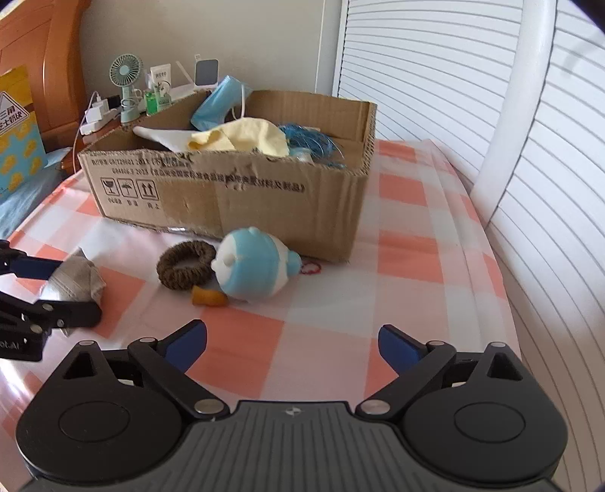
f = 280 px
Operator: what is the distance from camera to point (141, 215) minus the distance to point (174, 351)
Robot: approximately 113 millimeters
Operator: Camera distance of the toy seen at (257, 267)?
Robot: approximately 157 millimeters
Operator: How do point (194, 296) and point (458, 101) compare, which is closer to the camera?
Robot: point (194, 296)
Operator: Taking depth into account, what's the distance between point (194, 296) and the toy seen at (257, 267)?
Robot: approximately 51 millimeters
Operator: Point (87, 229) and point (113, 187): distance?
Robot: approximately 68 millimeters
Operator: need distance point (174, 351) to point (120, 217)
Robot: approximately 186 millimeters
Operator: Between point (141, 215) and point (458, 101), how far is it?
Robot: approximately 464 millimeters
Operator: Tell me the distance between the camera and point (113, 187).
Robot: approximately 203 millimeters
